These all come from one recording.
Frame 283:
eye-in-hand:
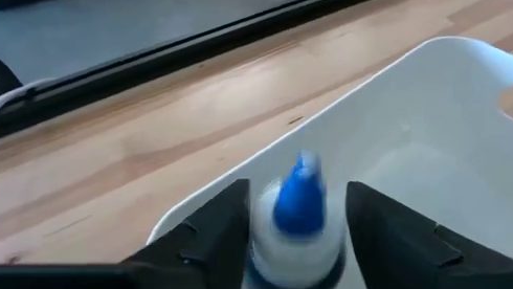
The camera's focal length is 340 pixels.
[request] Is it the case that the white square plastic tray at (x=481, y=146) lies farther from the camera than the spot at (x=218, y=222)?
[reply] Yes
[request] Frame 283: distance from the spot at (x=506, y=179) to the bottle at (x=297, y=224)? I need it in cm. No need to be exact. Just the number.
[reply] 17
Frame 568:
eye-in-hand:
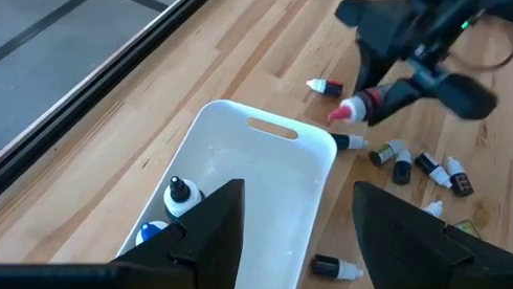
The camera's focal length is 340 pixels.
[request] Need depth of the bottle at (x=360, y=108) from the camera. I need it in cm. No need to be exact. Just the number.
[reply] 36
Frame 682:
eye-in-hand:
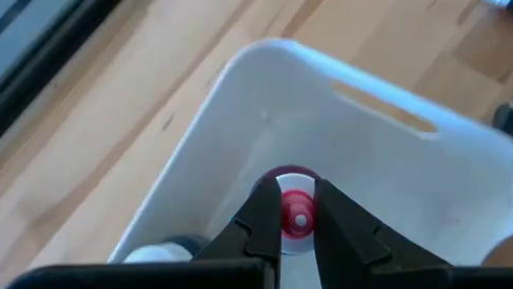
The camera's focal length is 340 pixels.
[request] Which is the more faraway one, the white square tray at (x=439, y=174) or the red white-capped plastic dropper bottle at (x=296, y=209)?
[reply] white square tray
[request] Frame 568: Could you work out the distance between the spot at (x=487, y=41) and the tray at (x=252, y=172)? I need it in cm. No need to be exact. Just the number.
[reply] 47
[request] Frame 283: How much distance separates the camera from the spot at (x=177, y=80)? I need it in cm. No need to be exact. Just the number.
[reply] 30
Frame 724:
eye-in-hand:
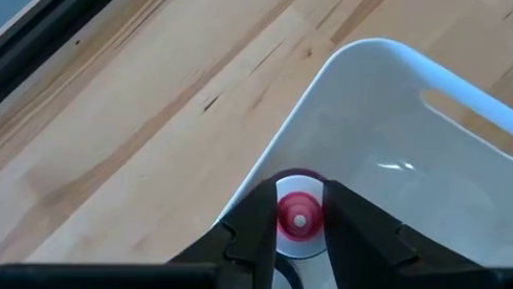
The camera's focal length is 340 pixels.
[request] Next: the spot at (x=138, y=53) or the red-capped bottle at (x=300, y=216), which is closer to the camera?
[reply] red-capped bottle at (x=300, y=216)
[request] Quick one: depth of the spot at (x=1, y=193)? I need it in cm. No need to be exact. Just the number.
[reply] 23
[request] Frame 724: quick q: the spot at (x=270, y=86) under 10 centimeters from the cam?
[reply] No
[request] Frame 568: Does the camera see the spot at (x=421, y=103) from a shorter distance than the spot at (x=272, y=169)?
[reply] No
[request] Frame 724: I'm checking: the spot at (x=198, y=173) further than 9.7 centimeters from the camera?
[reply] Yes
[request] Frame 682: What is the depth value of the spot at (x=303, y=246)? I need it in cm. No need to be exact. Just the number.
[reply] 9
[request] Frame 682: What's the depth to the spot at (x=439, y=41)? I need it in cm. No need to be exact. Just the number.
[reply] 22
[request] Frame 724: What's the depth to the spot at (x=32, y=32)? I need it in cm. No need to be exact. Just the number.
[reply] 23
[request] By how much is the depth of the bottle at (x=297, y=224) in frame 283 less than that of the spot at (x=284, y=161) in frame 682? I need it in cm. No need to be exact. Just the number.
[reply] 13
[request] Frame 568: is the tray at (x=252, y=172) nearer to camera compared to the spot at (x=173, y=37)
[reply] Yes
